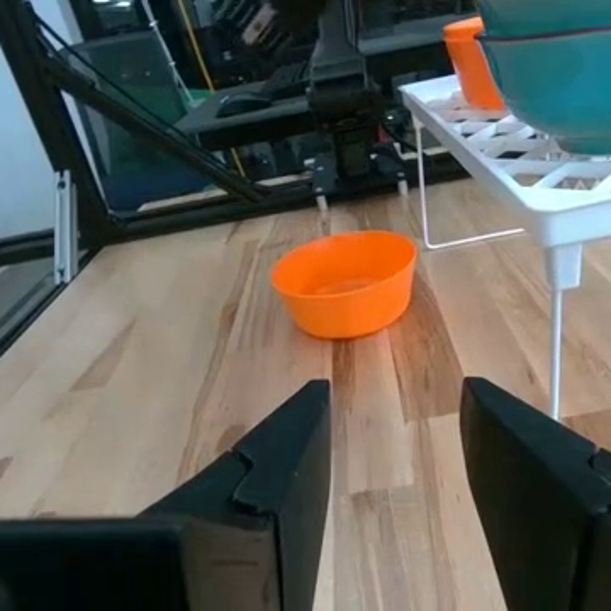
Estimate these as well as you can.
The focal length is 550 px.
**what's the forward distance to the orange bowl near (345, 277) from the fingertips along the gripper's axis**
0.38 m ahead.

**Does the orange bowl near (345, 277) appear on the right-hand side relative to the gripper?**
No

